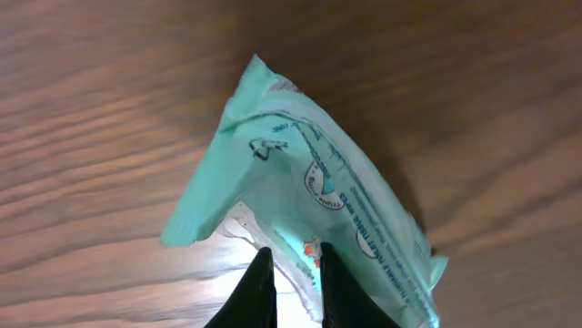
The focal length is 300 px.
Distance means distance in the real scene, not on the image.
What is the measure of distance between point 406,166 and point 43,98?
167 mm

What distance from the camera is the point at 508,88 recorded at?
5.08 inches

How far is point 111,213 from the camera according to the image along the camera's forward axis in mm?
141

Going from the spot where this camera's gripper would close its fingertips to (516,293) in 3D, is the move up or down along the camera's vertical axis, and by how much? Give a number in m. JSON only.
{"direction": "down", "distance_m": 0.031}

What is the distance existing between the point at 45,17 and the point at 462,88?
183 mm

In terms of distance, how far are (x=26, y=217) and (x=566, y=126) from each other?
0.256 metres

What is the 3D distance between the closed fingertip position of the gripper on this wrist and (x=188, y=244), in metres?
0.066

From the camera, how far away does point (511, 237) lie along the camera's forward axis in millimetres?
141

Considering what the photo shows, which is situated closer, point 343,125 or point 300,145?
point 300,145

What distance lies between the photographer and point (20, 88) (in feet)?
0.428

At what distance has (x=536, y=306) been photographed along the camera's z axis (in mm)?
147

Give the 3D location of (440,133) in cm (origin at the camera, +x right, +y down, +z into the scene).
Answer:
(6.9, -1.3, 13.3)

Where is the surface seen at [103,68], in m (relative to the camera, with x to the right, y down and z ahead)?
(-0.081, -0.041, 0.129)

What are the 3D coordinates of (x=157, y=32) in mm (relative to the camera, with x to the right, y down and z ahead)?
(-56, -56, 126)

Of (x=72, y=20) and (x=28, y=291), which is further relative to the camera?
(x=28, y=291)

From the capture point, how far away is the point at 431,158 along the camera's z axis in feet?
0.442

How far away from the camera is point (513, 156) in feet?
0.440

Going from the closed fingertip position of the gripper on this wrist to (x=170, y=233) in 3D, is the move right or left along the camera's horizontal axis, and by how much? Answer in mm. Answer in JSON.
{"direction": "left", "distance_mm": 55}

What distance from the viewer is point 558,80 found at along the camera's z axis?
12.8 cm

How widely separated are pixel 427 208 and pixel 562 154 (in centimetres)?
6.5

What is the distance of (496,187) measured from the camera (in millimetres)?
137

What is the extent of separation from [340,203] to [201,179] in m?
0.061

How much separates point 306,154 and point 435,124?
0.064 meters

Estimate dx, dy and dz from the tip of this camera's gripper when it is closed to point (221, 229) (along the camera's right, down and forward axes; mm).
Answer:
(-31, -3, 45)
